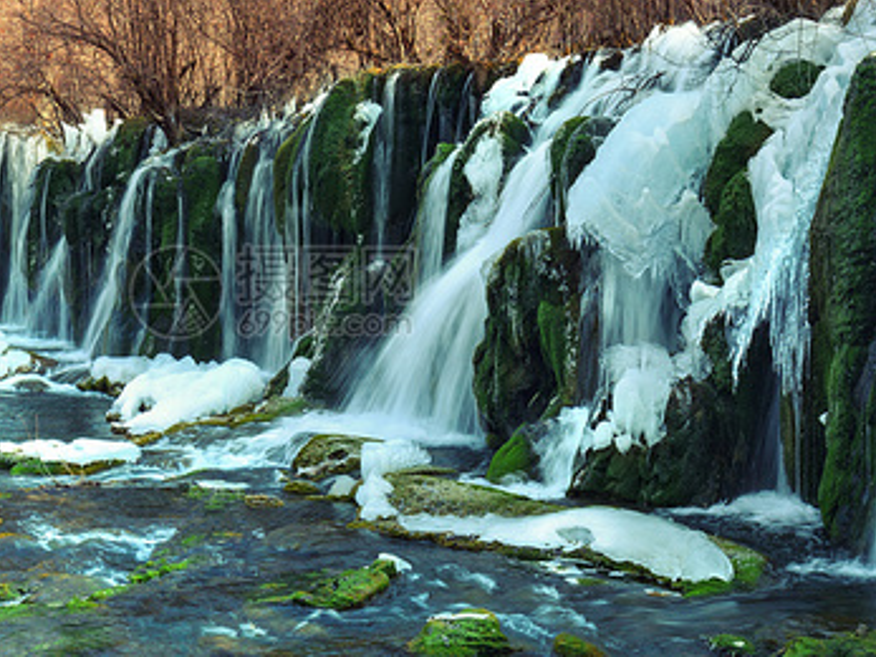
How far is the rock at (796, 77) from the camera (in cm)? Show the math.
Edge pixels: (807, 60), (783, 98)
Real span ≈ 30.8 cm
Span in pixels = √((807 − 783)² + (98 − 60)²) = 45 px
Focal length ≈ 1290 px
Distance = focal length × real span ÷ span in pixels = 1290 × 30.8 ÷ 45 = 882.9 cm
